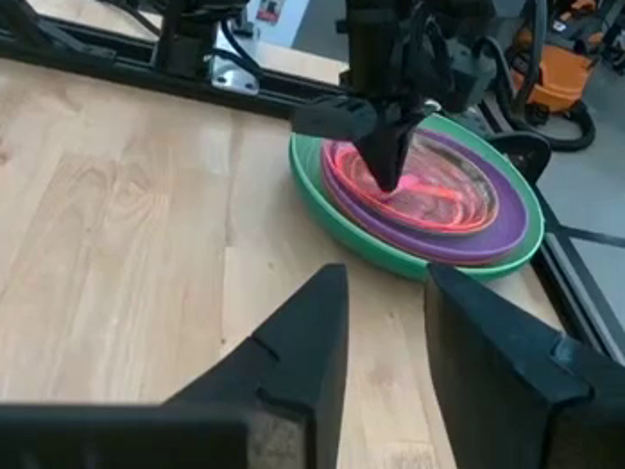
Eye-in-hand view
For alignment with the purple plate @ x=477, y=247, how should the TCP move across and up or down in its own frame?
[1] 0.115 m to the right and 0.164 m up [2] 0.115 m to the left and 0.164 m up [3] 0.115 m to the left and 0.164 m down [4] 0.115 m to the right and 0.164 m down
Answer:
4
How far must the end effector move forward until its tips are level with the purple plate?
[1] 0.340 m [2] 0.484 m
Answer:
1
